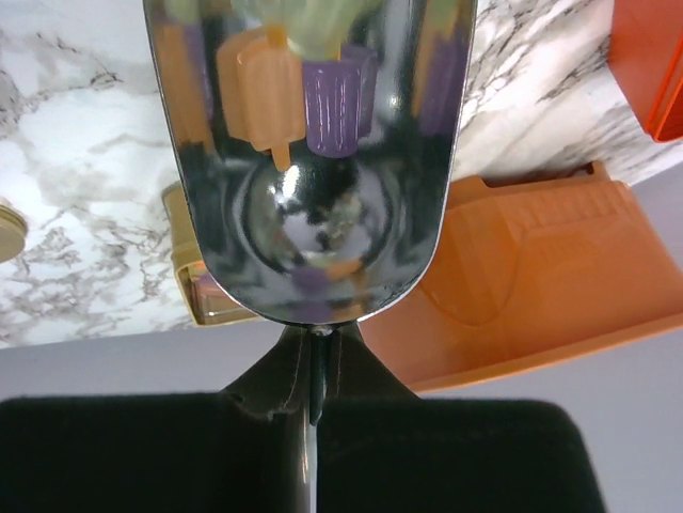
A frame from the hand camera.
Estimate the distance between the camera and the shiny silvery scoop seen at (310,159). Answer in centimetres.
Answer:
Around 9.6 centimetres
